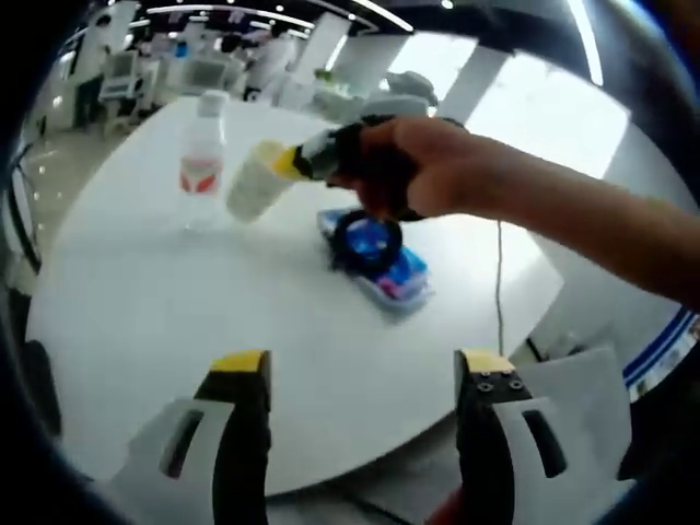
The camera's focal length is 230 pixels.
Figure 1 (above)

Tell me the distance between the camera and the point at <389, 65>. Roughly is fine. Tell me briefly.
Roughly 3242 millimetres from the viewpoint.
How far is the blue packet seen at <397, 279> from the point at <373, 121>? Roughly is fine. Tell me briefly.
About 208 millimetres apart.
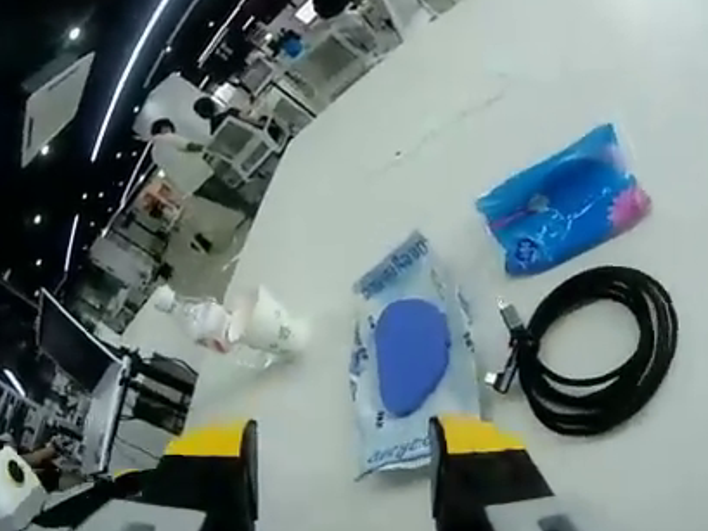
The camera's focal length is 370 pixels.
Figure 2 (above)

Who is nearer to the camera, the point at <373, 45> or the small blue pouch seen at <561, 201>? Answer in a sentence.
The small blue pouch seen at <561, 201> is closer to the camera.
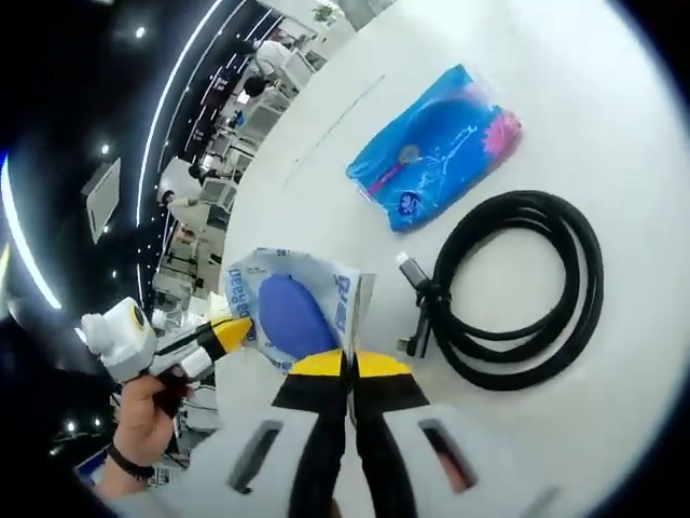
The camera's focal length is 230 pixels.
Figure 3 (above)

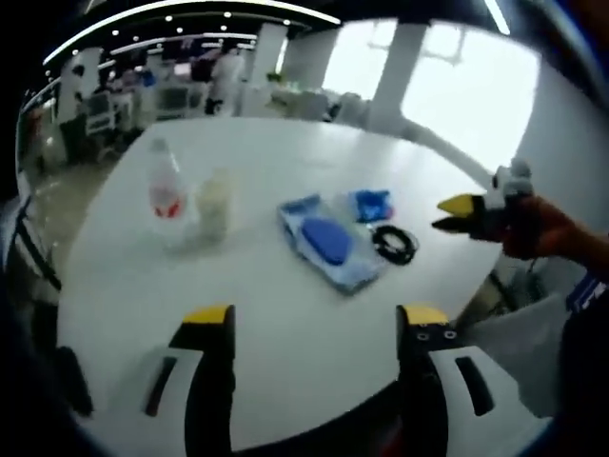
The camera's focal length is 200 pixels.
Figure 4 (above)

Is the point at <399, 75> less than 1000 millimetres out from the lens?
No
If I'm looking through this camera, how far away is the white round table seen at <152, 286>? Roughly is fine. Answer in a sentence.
The white round table seen at <152, 286> sits about 212 millimetres away.
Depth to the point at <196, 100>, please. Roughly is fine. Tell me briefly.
Somewhere near 1653 millimetres.
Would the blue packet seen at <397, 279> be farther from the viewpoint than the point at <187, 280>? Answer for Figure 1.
Yes
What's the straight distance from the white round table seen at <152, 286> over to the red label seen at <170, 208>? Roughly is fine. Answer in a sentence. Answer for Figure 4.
That's roughly 117 millimetres.
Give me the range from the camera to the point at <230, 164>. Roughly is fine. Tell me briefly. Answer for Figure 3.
Close to 2978 millimetres.
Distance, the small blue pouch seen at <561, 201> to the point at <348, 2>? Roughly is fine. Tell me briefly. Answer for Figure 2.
Somewhere around 2340 millimetres.
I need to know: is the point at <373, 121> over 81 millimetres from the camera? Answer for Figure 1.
Yes
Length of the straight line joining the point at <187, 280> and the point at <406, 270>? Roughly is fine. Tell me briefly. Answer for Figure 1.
~281 millimetres
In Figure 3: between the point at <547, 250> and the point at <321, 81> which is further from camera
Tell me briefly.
Looks like the point at <321, 81>.
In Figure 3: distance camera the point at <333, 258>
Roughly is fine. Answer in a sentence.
The camera is 226 millimetres from the point at <333, 258>.
